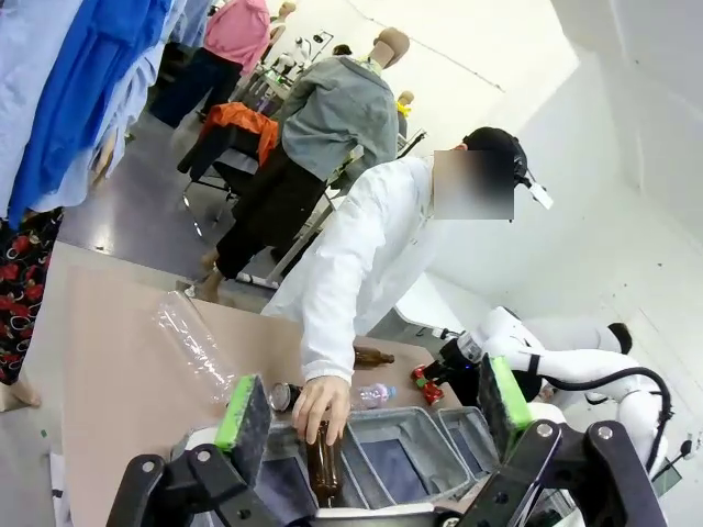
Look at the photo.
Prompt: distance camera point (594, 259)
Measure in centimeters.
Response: 313.2 centimeters

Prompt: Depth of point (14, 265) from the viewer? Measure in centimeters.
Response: 63.5 centimeters

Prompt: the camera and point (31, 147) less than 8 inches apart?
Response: No

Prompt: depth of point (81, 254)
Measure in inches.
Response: 64.9 inches

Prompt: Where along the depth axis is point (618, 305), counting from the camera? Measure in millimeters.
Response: 2893 millimeters

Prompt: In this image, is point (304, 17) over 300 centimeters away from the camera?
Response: Yes

